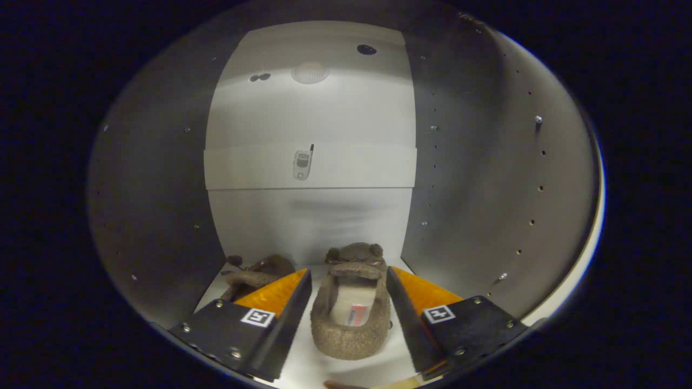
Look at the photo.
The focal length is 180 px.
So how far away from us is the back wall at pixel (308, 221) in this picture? 258 mm
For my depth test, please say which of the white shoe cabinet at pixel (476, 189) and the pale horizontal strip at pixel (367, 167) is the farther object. The pale horizontal strip
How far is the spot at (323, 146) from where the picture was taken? 234 mm
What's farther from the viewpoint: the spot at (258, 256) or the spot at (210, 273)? The spot at (258, 256)
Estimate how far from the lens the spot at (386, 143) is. 249 mm
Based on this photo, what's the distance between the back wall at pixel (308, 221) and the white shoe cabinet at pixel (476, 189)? 224 mm
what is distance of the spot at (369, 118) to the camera 237 mm
